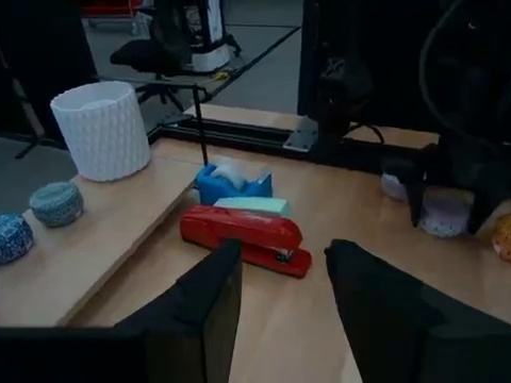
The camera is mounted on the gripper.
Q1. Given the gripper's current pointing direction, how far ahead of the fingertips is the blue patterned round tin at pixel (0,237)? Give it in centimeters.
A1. 26.4 cm

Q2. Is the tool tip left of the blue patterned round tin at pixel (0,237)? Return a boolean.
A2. False

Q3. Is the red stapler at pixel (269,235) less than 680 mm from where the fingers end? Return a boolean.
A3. True

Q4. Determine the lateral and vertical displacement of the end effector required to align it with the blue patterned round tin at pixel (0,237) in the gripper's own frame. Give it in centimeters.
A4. 31.0 cm to the left; 13.1 cm down

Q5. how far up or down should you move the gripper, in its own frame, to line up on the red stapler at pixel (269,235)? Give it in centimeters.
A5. 13.2 cm down

